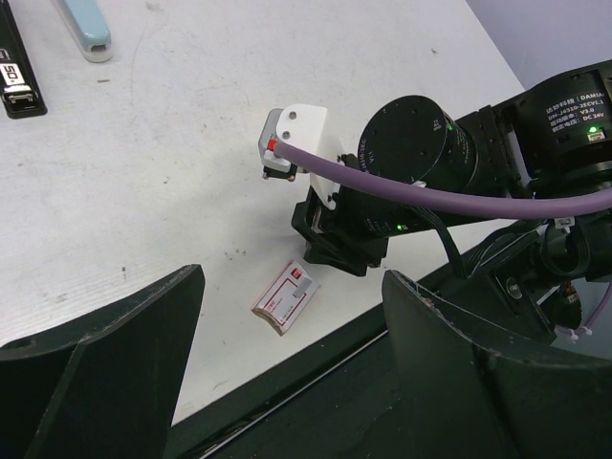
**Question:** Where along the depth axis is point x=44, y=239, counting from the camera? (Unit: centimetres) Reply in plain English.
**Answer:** The z-distance from the camera to point x=44, y=239 is 32.3 centimetres.

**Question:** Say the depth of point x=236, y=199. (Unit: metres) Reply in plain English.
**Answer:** The camera is separated from point x=236, y=199 by 0.406 metres.

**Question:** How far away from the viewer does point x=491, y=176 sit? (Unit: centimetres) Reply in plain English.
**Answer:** The distance between the lens and point x=491, y=176 is 22.9 centimetres.

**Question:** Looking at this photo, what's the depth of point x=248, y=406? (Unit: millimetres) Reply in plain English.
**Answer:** From the lens, point x=248, y=406 is about 345 millimetres away.

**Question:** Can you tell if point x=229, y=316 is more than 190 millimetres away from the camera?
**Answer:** Yes

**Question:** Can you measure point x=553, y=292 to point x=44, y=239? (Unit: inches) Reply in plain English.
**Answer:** In the real scene, point x=553, y=292 and point x=44, y=239 are separated by 25.2 inches, point to point.

